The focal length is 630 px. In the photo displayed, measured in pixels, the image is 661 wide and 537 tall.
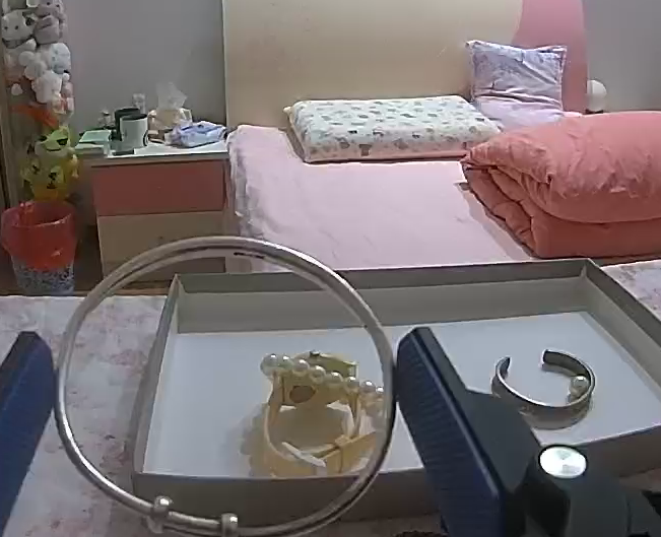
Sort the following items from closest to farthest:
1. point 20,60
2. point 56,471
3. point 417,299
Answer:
1. point 56,471
2. point 417,299
3. point 20,60

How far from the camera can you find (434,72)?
2270 mm

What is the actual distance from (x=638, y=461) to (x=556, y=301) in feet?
0.639

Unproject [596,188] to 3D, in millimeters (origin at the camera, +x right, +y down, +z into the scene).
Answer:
(567, -152, 1230)

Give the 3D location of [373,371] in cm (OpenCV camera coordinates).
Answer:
(2.8, 6.6, 40.1)

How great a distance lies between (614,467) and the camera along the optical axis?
295 mm

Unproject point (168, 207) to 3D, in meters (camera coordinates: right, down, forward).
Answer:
(-0.531, -0.197, 1.994)

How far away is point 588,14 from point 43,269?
2.395 m

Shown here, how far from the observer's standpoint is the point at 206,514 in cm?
26.8

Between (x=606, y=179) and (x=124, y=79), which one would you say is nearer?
(x=606, y=179)

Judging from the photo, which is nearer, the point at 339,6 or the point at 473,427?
the point at 473,427

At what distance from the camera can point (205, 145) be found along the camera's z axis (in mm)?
2015

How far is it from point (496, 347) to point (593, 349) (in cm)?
7.5

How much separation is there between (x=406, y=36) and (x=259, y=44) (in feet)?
1.820

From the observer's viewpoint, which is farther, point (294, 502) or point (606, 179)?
point (606, 179)

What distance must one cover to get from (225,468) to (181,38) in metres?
2.089

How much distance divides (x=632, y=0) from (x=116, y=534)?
2.912 m

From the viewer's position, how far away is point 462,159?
6.210 feet

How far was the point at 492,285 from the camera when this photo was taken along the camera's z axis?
1.558ft

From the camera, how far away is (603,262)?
4.227 feet

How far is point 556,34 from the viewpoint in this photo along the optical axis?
2309mm

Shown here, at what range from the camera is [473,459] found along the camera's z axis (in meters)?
0.081

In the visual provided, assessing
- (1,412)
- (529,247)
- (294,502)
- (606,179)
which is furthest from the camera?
(529,247)
